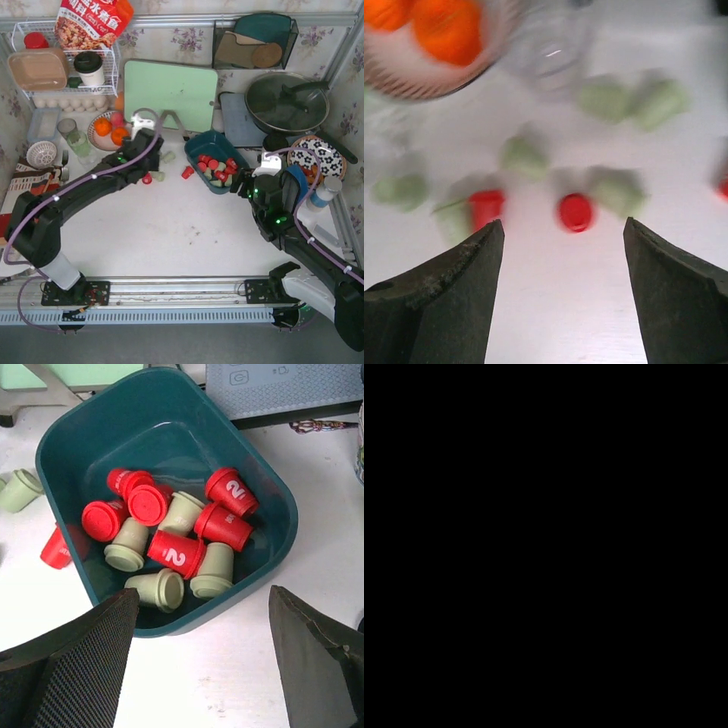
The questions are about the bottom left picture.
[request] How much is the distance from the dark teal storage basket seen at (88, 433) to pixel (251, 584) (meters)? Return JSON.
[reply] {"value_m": 0.243}
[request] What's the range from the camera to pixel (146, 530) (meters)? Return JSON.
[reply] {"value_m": 0.312}
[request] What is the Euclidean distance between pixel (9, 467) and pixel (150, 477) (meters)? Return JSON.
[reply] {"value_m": 0.206}
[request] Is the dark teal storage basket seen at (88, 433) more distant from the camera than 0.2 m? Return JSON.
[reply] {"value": true}
